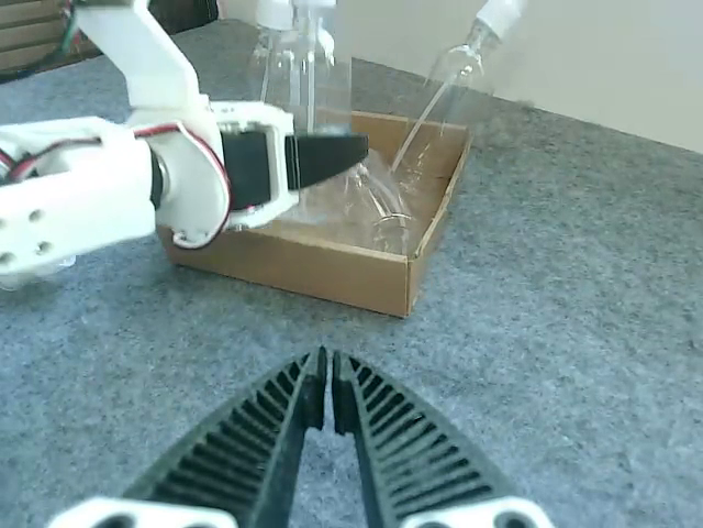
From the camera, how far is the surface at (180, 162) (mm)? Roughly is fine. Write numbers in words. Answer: One hundred eighty-five millimetres.
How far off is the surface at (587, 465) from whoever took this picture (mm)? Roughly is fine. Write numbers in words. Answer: Two hundred one millimetres.
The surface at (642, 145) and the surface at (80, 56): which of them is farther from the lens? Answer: The surface at (80, 56).
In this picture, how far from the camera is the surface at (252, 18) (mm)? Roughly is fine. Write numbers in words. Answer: Six hundred twenty-eight millimetres.
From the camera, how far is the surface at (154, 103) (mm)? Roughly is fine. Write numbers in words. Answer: One hundred ninety-one millimetres.
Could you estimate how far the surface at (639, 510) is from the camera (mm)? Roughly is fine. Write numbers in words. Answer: One hundred eighty-seven millimetres.
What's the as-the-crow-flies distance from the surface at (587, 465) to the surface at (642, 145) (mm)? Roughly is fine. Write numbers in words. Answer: Two hundred ninety-one millimetres.
